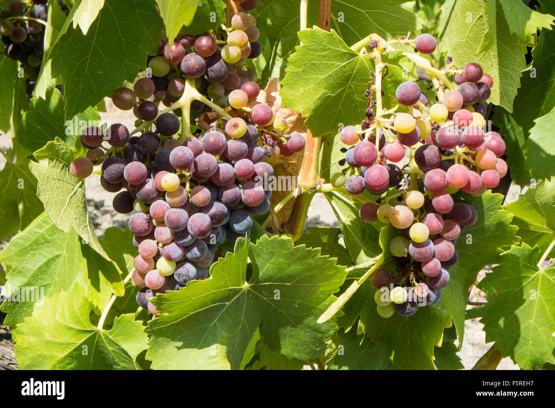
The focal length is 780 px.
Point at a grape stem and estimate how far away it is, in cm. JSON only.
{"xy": [110, 304], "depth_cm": 54.5}
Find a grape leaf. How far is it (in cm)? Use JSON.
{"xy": [246, 306], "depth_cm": 51.6}
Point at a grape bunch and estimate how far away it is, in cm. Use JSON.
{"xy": [422, 178], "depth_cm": 48.4}
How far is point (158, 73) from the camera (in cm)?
50.1
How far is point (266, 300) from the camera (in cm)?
51.7
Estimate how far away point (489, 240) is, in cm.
52.6
